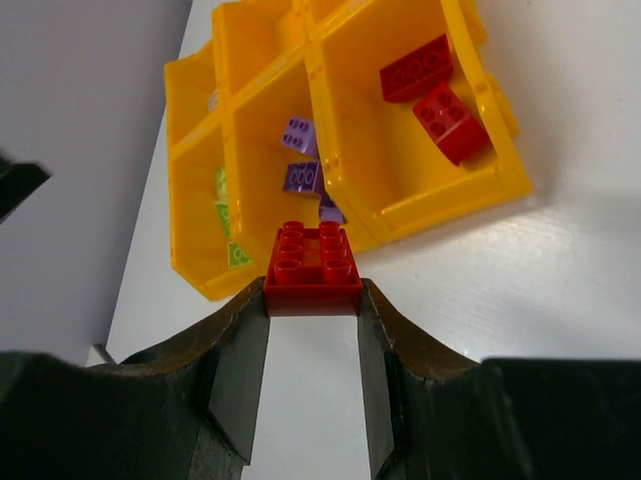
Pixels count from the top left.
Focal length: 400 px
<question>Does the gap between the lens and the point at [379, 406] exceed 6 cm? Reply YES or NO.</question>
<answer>YES</answer>
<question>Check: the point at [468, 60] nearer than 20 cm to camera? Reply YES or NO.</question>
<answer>NO</answer>
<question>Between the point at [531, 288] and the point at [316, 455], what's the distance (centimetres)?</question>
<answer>25.0 cm</answer>
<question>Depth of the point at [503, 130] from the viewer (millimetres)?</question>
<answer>232 mm or so.</answer>
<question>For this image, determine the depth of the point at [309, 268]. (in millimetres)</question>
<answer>132 mm or so.</answer>
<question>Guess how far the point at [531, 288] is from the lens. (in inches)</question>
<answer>Close to 10.6 in.</answer>
